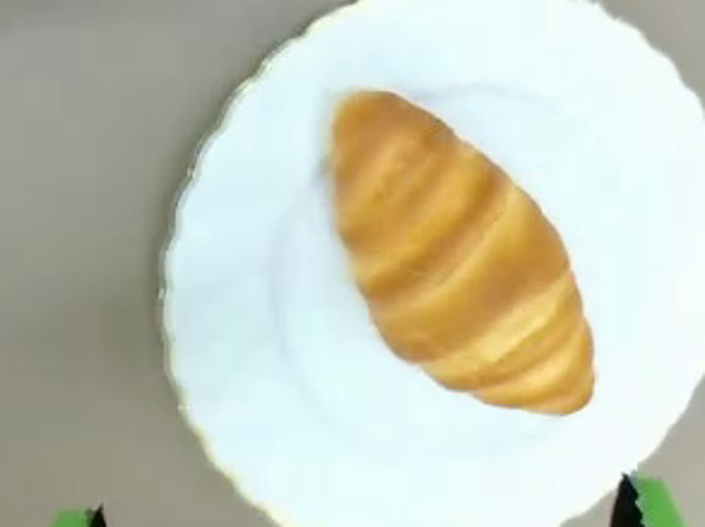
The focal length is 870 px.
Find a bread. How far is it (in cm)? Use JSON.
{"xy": [458, 249], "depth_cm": 27.4}
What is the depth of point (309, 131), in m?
0.288
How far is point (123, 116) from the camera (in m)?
0.288
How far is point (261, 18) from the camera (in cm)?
28.6
